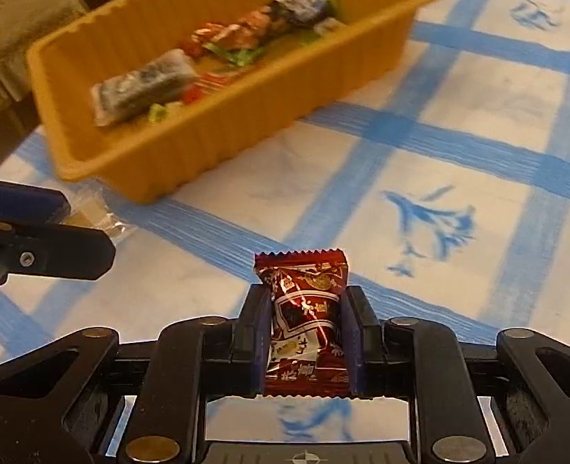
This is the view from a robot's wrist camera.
how far is it the dark red candy at pixel (307, 319) to the orange basket at pixel (342, 81) -> about 232 mm
Tell me the distance from the viewpoint to point (252, 107). -> about 300 mm
Determine whether the dark red candy at pixel (307, 319) is positioned at a distance of less than 84 mm from the camera. -> no
Which is farther away in this picture, the orange basket at pixel (342, 81) or point (33, 420)? -> the orange basket at pixel (342, 81)
